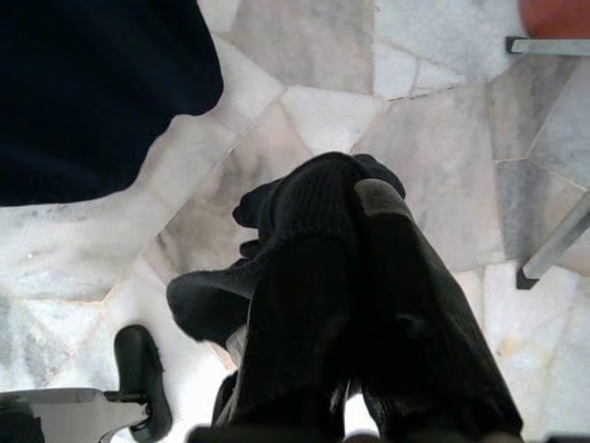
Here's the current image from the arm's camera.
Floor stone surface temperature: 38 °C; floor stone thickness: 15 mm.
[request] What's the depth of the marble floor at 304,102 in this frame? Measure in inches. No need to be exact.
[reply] 25 in.
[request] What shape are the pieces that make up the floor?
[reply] Irregular, angular polygons
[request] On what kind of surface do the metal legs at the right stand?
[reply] They stand on a floor of pale, marble-like stone pieces.
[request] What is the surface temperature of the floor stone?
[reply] The surface temperature of the floor stone is 38 °C.
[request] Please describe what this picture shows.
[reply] The picture shows a black gripper with dark, finger-like parts pointing over a pale stone floor, with dark blue fabric at the upper left and metal legs at the right.
